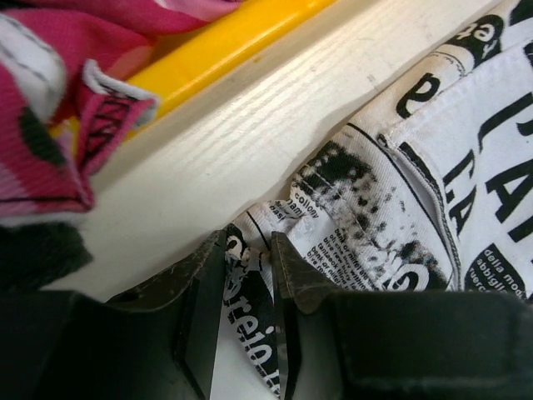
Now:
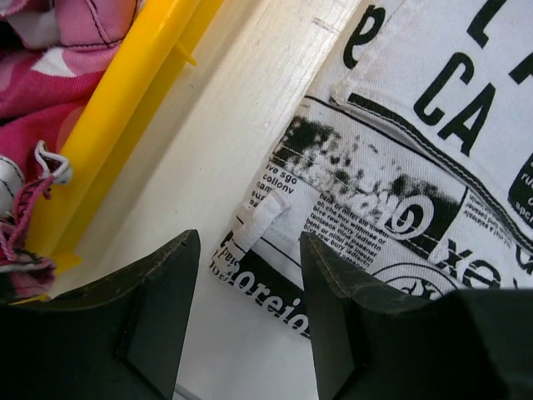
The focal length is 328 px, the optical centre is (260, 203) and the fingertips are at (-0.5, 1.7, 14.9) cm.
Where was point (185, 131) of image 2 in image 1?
[203, 126]
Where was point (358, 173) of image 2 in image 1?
[380, 225]
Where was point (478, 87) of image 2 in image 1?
[472, 184]
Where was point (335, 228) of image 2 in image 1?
[336, 267]
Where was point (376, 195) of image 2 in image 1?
[387, 253]
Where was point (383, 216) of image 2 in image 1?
[384, 275]
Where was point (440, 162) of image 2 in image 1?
[447, 241]
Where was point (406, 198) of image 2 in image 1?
[409, 264]
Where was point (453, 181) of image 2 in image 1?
[448, 260]
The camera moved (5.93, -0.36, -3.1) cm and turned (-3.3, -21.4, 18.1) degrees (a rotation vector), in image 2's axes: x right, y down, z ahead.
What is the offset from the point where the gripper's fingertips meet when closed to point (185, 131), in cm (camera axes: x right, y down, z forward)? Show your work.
Same point in image 1: (203, 126)
Lens distortion: small
With the camera's turn undone = (203, 126) rotated by (3.3, 21.4, -18.1) degrees = (300, 109)
Disparity in x = 300 - 185 = 115 px
Pixels from centre = 300 - 260 = 40 px
Depth = (focal length * move right - pixels from centre * move ahead) / disparity = (328 * 5.93 - 40 * (-3.1)) / 115 = (1945.04 - (-124)) / 115 = 2069.04 / 115 = 18.0 cm
Right of the camera = (x - centre x) * depth / focal length = (185 - 260) * 18.0 / 328 = -4.1 cm
Down from the camera = (y - centre y) * depth / focal length = (131 - 203) * 18.0 / 328 = -4.0 cm
Offset = (right, down, depth) - fingertips = (-4.1, -4.0, 18.0) - (-0.5, 1.7, 14.9) = (-3.6, -5.7, 3.1) cm
Is that point where the fingertips would close? no
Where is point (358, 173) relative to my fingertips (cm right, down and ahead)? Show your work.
Same point in image 1: (380, 225)
Lens distortion: small
With the camera's turn undone = (380, 225) rotated by (3.3, 21.4, -18.1) degrees = (546, 138)
Disparity in x = 546 - 358 = 188 px
Pixels from centre = 546 - 260 = 286 px
Depth = (focal length * move right - pixels from centre * move ahead) / disparity = (328 * 5.93 - 286 * (-3.1)) / 188 = (1945.04 - (-886.6)) / 188 = 2831.64 / 188 = 15.1 cm
Right of the camera = (x - centre x) * depth / focal length = (358 - 260) * 15.1 / 328 = 4.5 cm
Down from the camera = (y - centre y) * depth / focal length = (173 - 203) * 15.1 / 328 = -1.4 cm
Offset = (right, down, depth) - fingertips = (4.5, -1.4, 15.1) - (-0.5, 1.7, 14.9) = (5.0, -3.1, 0.2) cm
Is that point where the fingertips would close? no
